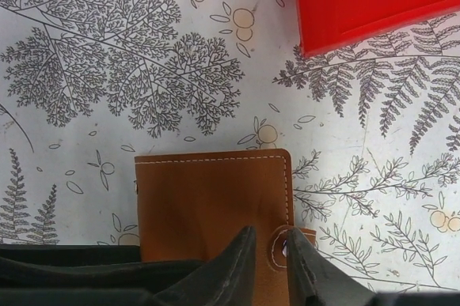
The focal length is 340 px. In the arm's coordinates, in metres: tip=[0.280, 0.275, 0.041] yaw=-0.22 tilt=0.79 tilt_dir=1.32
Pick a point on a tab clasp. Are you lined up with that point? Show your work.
Tab clasp: pixel (279, 251)
Spot straight below the gripper: (270, 230)
Error right in the picture ≈ 0.004 m
Error up in the picture ≈ -0.010 m
Picture right, in the arm's axes = (cos(yaw), sin(yaw)) = (cos(-0.22), sin(-0.22)) = (0.976, -0.218)
Picture up, in the arm's axes = (-sin(yaw), cos(yaw)) = (0.218, 0.976)
Move = error right × picture right + error up × picture up = 0.004 × (0.976, -0.218) + (-0.010) × (0.218, 0.976) = (0.002, -0.011) m
Target = tip + move = (0.280, 0.275) + (0.002, -0.011) = (0.282, 0.264) m
Length of the move = √(0.002² + (-0.011)²) = 0.011 m
Lined up (within 0.02 m)? 0.011 < 0.02, so yes
